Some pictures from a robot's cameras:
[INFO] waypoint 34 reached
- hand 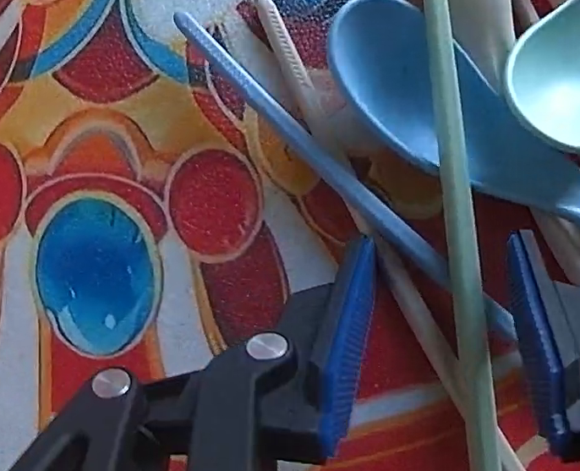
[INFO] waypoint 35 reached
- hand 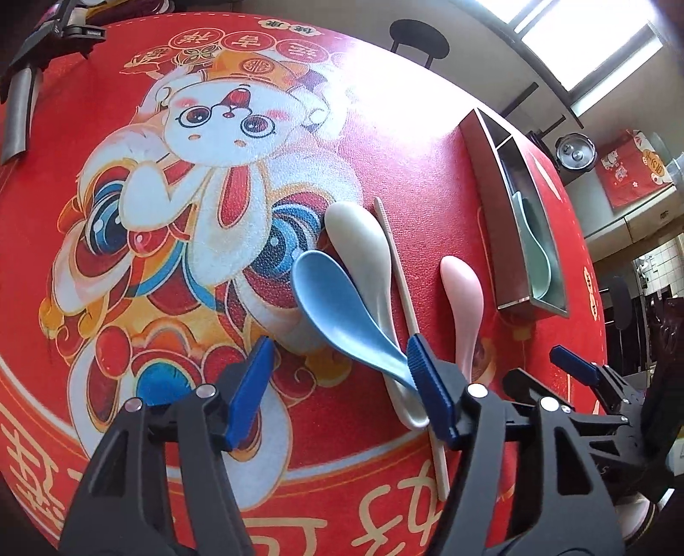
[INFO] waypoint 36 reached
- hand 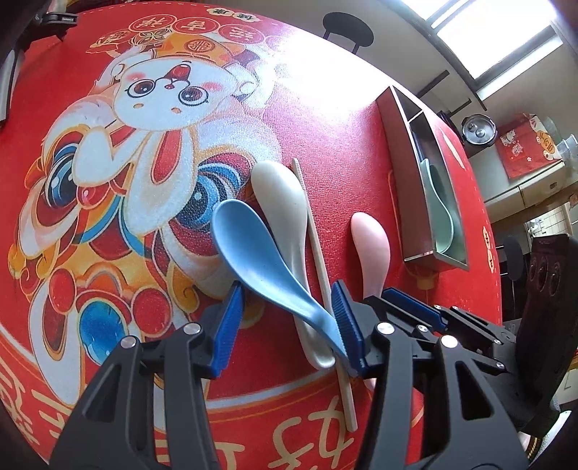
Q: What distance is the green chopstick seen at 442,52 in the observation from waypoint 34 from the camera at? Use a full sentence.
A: From where the picture was taken, the green chopstick seen at 442,52 in the observation from waypoint 34 is about 11.8 cm away.
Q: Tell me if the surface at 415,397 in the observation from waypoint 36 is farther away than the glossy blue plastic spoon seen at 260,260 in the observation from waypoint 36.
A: Yep
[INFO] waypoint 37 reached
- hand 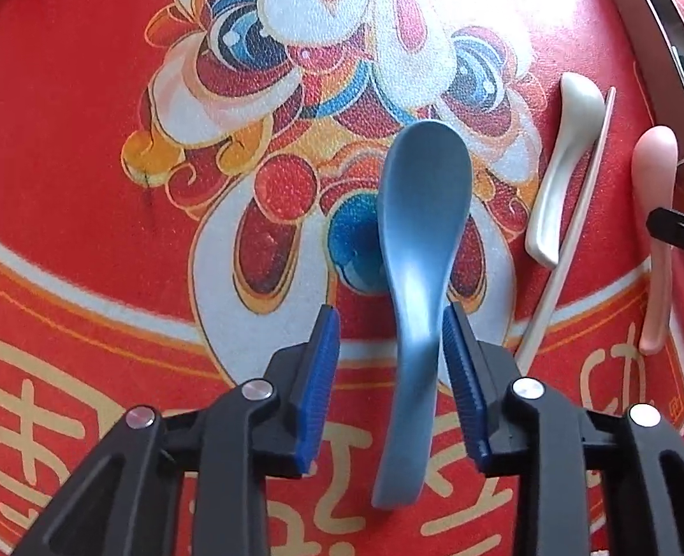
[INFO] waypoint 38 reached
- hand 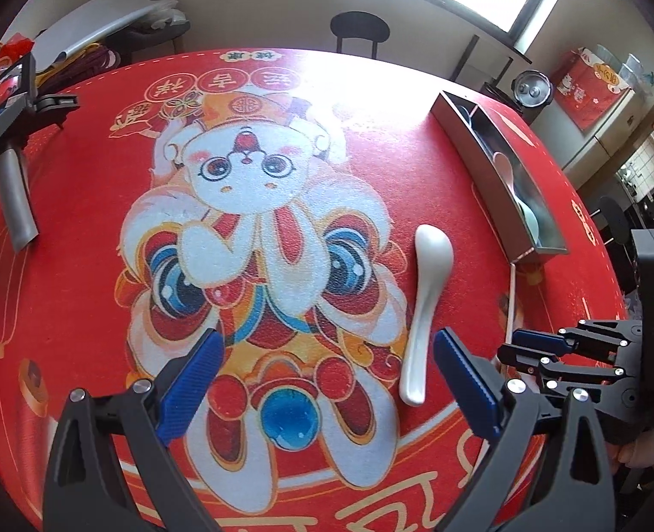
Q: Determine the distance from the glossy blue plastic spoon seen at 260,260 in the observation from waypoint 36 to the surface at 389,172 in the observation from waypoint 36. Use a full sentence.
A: The glossy blue plastic spoon seen at 260,260 in the observation from waypoint 36 and the surface at 389,172 in the observation from waypoint 36 sit about 19.6 cm from each other.
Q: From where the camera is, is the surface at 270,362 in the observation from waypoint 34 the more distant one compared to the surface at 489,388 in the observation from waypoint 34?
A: Nope
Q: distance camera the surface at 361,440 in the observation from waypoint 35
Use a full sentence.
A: Measured from the camera, the surface at 361,440 in the observation from waypoint 35 is 12.8 cm away.
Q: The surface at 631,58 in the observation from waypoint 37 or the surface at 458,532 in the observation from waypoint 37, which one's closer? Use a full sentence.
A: Between the surface at 458,532 in the observation from waypoint 37 and the surface at 631,58 in the observation from waypoint 37, the lens is nearest to the surface at 458,532 in the observation from waypoint 37.
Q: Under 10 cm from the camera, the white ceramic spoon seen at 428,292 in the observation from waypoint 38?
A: Nope
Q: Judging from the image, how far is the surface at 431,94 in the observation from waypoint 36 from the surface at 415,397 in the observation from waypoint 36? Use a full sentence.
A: Measured in 3D, the distance from the surface at 431,94 in the observation from waypoint 36 to the surface at 415,397 in the observation from waypoint 36 is 162.1 cm.
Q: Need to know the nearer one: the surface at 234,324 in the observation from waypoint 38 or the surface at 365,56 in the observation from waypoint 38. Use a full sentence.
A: When the surface at 234,324 in the observation from waypoint 38 and the surface at 365,56 in the observation from waypoint 38 are compared by distance to the camera, the closer is the surface at 234,324 in the observation from waypoint 38.
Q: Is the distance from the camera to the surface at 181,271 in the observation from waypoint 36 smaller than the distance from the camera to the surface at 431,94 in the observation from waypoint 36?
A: Yep
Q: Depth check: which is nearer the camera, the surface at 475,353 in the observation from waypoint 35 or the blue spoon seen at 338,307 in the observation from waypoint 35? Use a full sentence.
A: Of the surface at 475,353 in the observation from waypoint 35 and the blue spoon seen at 338,307 in the observation from waypoint 35, the one in front from the camera's view is the blue spoon seen at 338,307 in the observation from waypoint 35.
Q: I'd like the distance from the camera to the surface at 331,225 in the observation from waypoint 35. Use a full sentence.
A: The distance between the lens and the surface at 331,225 in the observation from waypoint 35 is 15.7 cm.
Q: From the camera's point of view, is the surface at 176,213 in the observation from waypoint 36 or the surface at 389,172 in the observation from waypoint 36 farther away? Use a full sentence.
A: In terms of distance to the camera, between the surface at 389,172 in the observation from waypoint 36 and the surface at 176,213 in the observation from waypoint 36 the larger belongs to the surface at 389,172 in the observation from waypoint 36.
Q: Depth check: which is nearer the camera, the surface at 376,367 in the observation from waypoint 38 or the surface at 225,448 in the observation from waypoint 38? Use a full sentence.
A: When the surface at 376,367 in the observation from waypoint 38 and the surface at 225,448 in the observation from waypoint 38 are compared by distance to the camera, the closer is the surface at 225,448 in the observation from waypoint 38.
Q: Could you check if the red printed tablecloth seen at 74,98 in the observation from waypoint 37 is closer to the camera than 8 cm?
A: Nope
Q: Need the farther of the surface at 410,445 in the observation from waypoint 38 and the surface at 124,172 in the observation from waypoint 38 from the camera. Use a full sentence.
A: Comparing the surface at 124,172 in the observation from waypoint 38 and the surface at 410,445 in the observation from waypoint 38, the more distant object is the surface at 124,172 in the observation from waypoint 38.
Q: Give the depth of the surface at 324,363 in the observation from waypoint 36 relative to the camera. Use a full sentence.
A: The photo places the surface at 324,363 in the observation from waypoint 36 at a depth of 11.9 cm.
